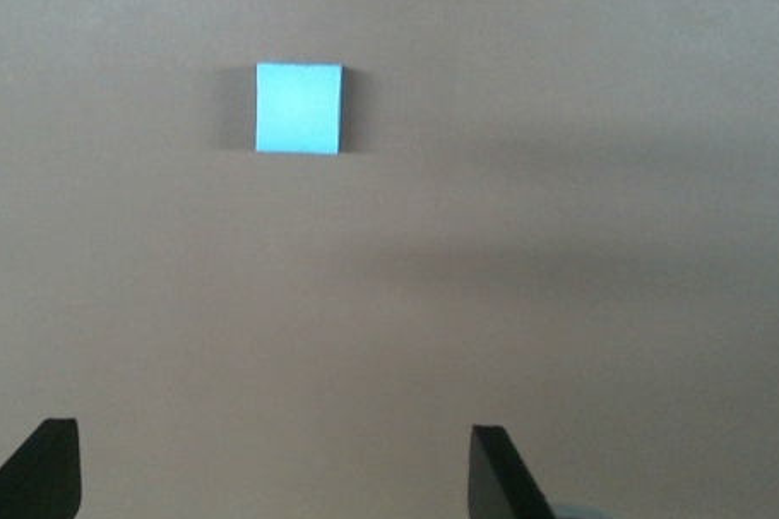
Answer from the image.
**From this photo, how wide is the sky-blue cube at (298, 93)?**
5.8 centimeters

